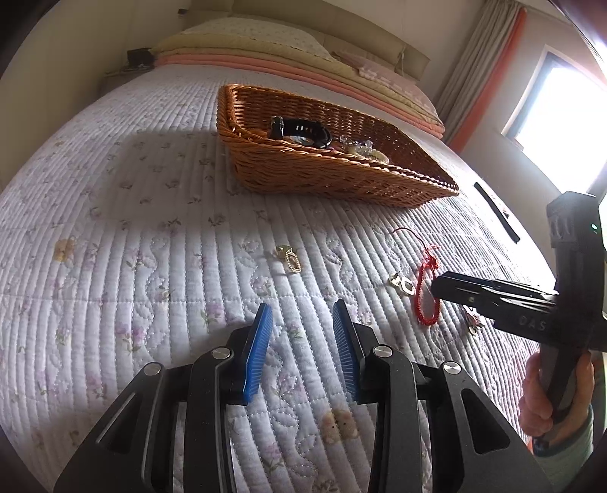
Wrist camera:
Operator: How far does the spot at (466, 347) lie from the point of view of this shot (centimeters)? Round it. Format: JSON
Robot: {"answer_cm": 16}
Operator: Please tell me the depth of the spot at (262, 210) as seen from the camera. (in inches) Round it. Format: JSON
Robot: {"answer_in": 7}
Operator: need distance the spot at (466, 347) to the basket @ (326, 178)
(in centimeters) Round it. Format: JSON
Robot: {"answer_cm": 20}
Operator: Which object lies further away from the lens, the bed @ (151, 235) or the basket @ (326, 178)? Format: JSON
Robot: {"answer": "basket"}
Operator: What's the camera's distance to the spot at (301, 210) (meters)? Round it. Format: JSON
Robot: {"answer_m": 0.21}
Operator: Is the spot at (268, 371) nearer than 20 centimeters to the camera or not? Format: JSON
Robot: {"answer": true}
